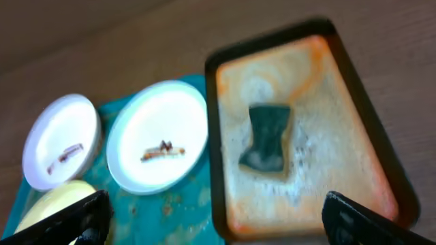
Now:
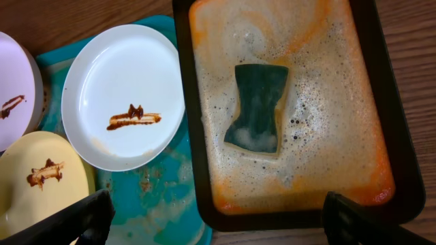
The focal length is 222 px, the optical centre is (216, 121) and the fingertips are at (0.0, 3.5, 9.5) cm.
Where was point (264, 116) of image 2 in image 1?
[272, 142]
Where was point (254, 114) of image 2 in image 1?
[264, 141]
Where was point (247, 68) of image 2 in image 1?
[258, 107]
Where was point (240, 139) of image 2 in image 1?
[252, 161]
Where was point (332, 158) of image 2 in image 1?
[336, 180]
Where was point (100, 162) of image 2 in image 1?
[131, 186]
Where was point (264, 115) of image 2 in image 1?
[272, 142]
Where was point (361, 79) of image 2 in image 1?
[352, 115]
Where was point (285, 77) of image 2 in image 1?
[288, 113]
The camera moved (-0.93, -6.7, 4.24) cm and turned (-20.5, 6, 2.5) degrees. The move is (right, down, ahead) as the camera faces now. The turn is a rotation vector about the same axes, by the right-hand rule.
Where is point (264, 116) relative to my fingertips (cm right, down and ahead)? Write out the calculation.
In image 1: (272, 142)
Lens distortion: small
Corrected for the turn = (272, 142) rotated by (20.5, -6, -2.5) degrees = (248, 59)
Parallax in y = 59 - 116 = -57 px
Pixels from centre = 59 - 121 = -62 px
Depth = (focal length * move down - pixels from centre * move ahead) / parallax = (222 * (-6.7) - (-62) * 4.24) / (-57) = (-1487.4 - (-262.88)) / (-57) = -1224.52 / (-57) = 21.5 cm
Right of the camera = (x - centre x) * depth / focal length = (264 - 216) * 21.5 / 222 = 4.6 cm
Down from the camera = (y - centre y) * depth / focal length = (116 - 121) * 21.5 / 222 = -0.5 cm
From the fingertips = (right, down, depth) - fingertips = (4.6, -0.5, 21.5) - (0.0, 3.5, 9.5) = (4.6, -4.0, 12.0) cm
Between the fingers? no
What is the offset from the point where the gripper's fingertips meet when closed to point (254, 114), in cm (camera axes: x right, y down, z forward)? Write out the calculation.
In image 1: (264, 141)
Lens distortion: small
Corrected for the turn = (264, 141) rotated by (20.5, -6, -2.5) degrees = (240, 59)
Parallax in y = 59 - 114 = -55 px
Pixels from centre = 59 - 121 = -62 px
Depth = (focal length * move down - pixels from centre * move ahead) / parallax = (222 * (-6.7) - (-62) * 4.24) / (-55) = (-1487.4 - (-262.88)) / (-55) = -1224.52 / (-55) = 22.3 cm
Right of the camera = (x - centre x) * depth / focal length = (254 - 216) * 22.3 / 222 = 3.8 cm
Down from the camera = (y - centre y) * depth / focal length = (114 - 121) * 22.3 / 222 = -0.7 cm
From the fingertips = (right, down, depth) - fingertips = (3.8, -0.7, 22.3) - (0.0, 3.5, 9.5) = (3.8, -4.2, 12.8) cm
Between the fingers? no
